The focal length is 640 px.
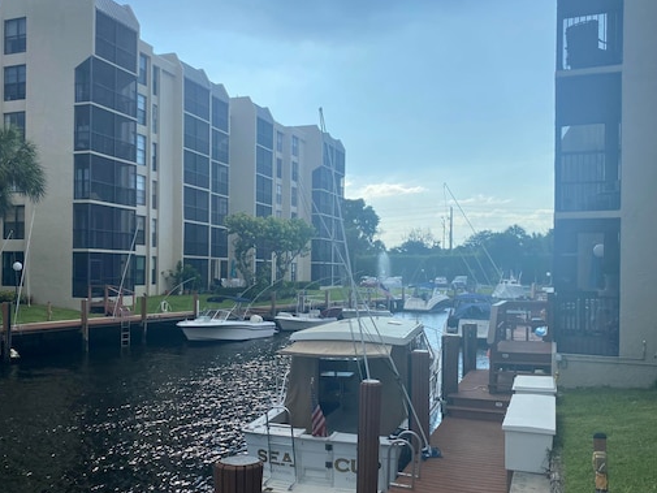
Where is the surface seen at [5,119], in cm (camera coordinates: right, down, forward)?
(-2255, -891, 4408)

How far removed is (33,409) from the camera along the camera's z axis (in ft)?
64.1

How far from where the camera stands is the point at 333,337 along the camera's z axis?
43.8ft

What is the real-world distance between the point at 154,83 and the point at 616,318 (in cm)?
4611

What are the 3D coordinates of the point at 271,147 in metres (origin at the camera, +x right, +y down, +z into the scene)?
(-6.70, -11.50, 74.57)

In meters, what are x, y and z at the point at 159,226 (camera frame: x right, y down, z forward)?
(-14.21, -1.63, 53.12)

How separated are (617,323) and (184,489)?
11.2 metres

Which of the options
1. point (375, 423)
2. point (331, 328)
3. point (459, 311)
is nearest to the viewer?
point (375, 423)

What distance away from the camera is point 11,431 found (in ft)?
55.2

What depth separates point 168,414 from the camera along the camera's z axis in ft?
63.5

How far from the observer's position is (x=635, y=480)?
7.76 meters

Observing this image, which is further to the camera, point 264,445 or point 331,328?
point 331,328

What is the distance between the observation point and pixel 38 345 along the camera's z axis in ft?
102

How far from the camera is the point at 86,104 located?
4244 cm

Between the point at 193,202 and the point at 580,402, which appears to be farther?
the point at 193,202

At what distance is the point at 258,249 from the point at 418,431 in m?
49.2

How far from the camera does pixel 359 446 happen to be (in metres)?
9.33

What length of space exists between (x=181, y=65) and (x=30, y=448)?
46.2 m

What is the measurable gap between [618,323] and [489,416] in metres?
3.94

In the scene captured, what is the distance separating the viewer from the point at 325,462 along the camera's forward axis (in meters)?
11.8

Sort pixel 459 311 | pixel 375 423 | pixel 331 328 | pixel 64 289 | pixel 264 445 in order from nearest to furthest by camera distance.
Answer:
pixel 375 423 → pixel 264 445 → pixel 331 328 → pixel 64 289 → pixel 459 311

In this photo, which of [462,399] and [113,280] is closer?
[462,399]

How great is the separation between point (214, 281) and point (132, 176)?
1489cm
